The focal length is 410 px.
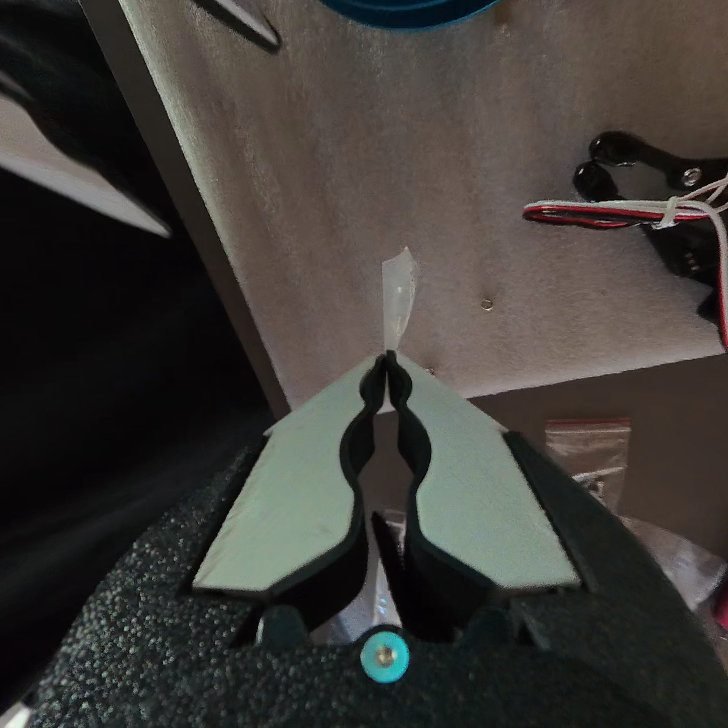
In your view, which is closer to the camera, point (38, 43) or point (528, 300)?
point (528, 300)

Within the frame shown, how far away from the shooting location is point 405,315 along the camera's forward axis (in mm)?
160

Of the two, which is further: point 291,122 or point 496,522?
point 291,122

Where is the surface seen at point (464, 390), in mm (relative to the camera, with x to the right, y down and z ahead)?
(56, 15, 217)

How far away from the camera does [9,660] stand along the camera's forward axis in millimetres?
209

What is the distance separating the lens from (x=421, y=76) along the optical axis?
0.581ft

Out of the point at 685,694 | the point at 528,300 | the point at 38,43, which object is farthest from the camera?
the point at 38,43

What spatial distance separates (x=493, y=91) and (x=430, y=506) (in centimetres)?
17.2

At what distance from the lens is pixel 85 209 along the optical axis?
0.758 feet

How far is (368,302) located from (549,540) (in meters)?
0.166

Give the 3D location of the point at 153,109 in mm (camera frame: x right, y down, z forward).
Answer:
(-102, -124, 221)

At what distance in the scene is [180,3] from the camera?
0.198 meters

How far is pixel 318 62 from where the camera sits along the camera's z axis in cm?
18.8

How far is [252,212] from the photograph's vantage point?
0.724 ft

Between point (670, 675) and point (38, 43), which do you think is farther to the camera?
point (38, 43)

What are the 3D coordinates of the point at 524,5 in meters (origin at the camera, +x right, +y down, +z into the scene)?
(0.061, -0.132, 0.159)

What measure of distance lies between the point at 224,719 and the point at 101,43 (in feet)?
0.924

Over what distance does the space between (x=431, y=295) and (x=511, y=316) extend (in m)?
0.041

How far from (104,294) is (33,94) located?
95 millimetres

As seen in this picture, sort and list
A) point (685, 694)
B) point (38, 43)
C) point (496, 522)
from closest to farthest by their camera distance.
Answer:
point (685, 694) < point (496, 522) < point (38, 43)

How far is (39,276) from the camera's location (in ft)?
0.709

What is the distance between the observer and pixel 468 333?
20.6 cm

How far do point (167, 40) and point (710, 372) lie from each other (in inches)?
11.52
